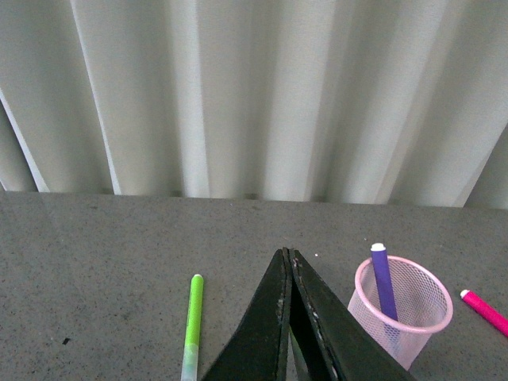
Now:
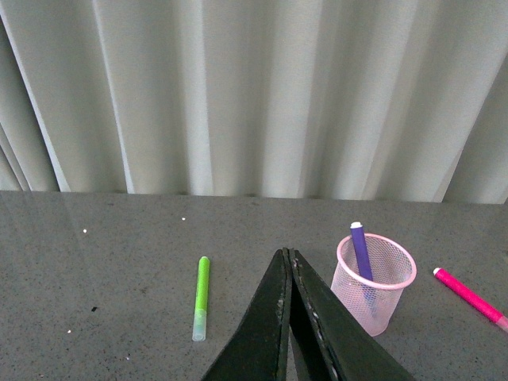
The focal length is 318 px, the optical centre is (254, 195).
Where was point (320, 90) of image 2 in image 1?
[333, 80]
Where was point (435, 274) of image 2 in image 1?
[463, 297]
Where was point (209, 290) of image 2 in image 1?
[203, 316]
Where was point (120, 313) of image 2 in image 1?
[96, 346]
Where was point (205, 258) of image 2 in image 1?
[198, 276]
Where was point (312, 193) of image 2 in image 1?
[320, 195]
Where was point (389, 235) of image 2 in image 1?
[407, 248]
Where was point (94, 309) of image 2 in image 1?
[65, 341]
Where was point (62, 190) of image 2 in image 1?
[40, 191]
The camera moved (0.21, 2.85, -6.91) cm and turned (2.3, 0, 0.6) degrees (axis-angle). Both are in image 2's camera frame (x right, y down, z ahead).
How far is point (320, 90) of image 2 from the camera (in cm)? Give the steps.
In image 1: (333, 80)
Lens distortion: small
Corrected for the turn = (333, 80) rotated by (-2.3, 0, -0.6) degrees = (331, 93)
Disparity in x = 331 - 320 = 11 px
Pixels from centre = 331 - 254 = 77 px
Depth = (focal length * move right - pixels from centre * move ahead) / disparity = (318 * 0.21 - 77 * (-6.91)) / 11 = (66.78 - (-532.07)) / 11 = 598.85 / 11 = 54.4 cm
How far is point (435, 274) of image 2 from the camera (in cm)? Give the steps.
In image 1: (463, 297)
Lens distortion: small
Corrected for the turn = (463, 297) rotated by (-2.3, 0, -0.6) degrees = (467, 309)
Disparity in y = 309 - 274 = 35 px
Pixels from centre = 309 - 195 = 114 px
Depth = (focal length * move down - pixels from centre * move ahead) / disparity = (318 * 2.85 - 114 * (-6.91)) / 35 = (906.3 - (-787.74)) / 35 = 1694.04 / 35 = 48.4 cm
